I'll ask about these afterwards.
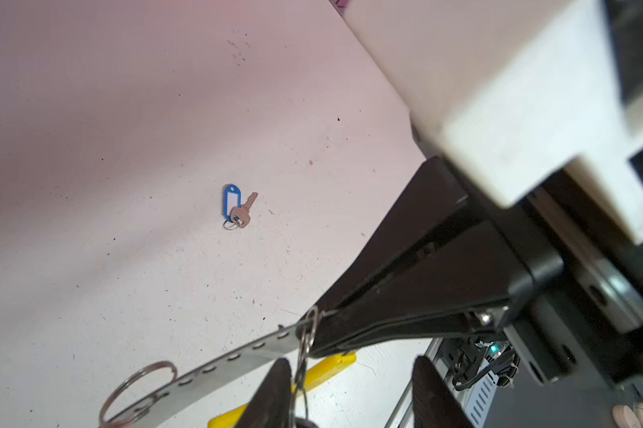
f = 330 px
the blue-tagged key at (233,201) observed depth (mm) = 434
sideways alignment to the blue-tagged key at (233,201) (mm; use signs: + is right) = -151
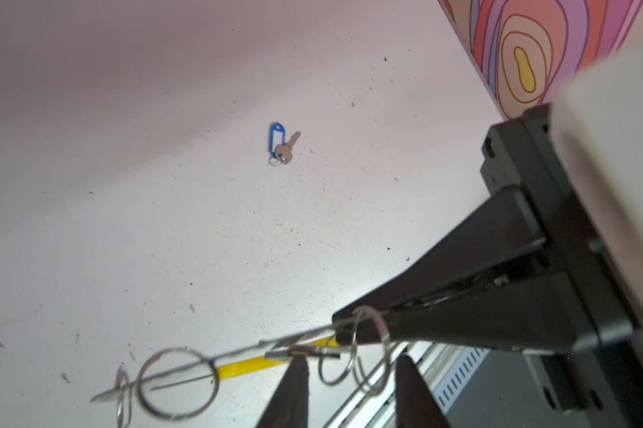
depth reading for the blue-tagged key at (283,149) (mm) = 476
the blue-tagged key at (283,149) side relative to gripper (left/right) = left
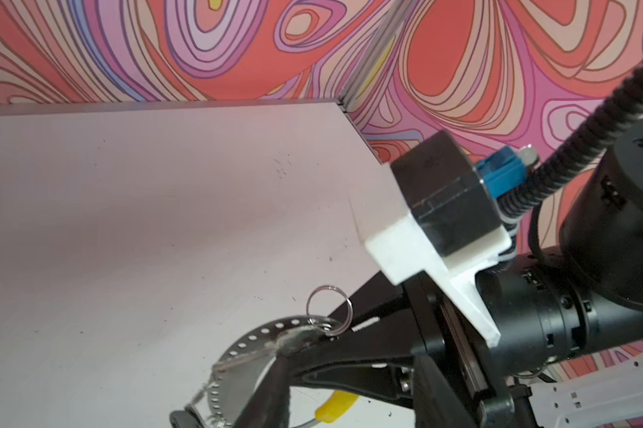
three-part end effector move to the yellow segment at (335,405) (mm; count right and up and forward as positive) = (-9, -128, +73)
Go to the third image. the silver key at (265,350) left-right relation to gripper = left
